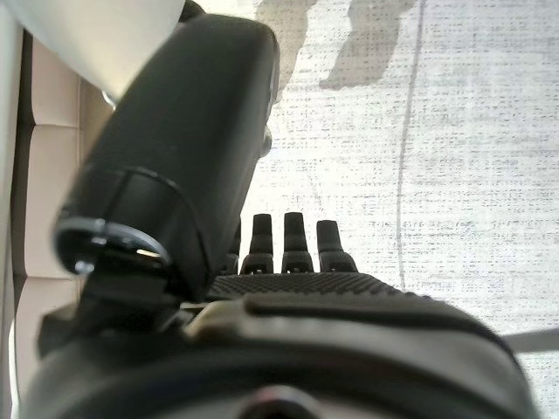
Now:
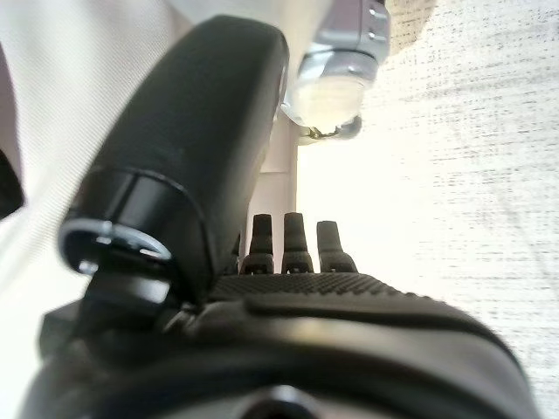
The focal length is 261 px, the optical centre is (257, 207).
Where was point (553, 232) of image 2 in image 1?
[347, 214]
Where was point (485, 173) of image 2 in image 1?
[297, 162]
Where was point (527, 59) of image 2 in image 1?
[329, 70]
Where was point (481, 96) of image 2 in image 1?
[295, 96]
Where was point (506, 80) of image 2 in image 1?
[313, 85]
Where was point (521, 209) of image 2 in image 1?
[323, 194]
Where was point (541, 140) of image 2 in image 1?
[338, 137]
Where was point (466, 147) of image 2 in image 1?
[284, 138]
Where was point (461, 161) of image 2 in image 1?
[280, 151]
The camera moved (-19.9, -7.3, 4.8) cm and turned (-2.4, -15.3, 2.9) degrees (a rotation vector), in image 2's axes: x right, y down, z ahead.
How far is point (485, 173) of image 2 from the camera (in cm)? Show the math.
Match in image 1: (297, 162)
Lens distortion: small
Without the rotation = (297, 162) rotated by (2.4, 15.3, -2.9) degrees = (371, 142)
Parallax in x = 371 - 485 = -114 px
Pixels from centre = 371 - 257 = 114 px
Depth = (focal length * move right - pixels from centre * move ahead) / parallax = (261 * (-19.9) - 114 * 4.8) / (-114) = (-5193.9 - 547.2) / (-114) = -5741.1 / (-114) = 50.4 cm
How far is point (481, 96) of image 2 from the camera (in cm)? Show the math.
Match in image 1: (295, 96)
Lens distortion: small
Without the rotation = (295, 96) rotated by (2.4, 15.3, -2.9) degrees = (366, 70)
Parallax in x = 366 - 481 = -115 px
Pixels from centre = 366 - 257 = 109 px
Depth = (focal length * move right - pixels from centre * move ahead) / parallax = (261 * (-19.9) - 109 * 4.8) / (-115) = (-5193.9 - 523.2) / (-115) = -5717.1 / (-115) = 49.7 cm
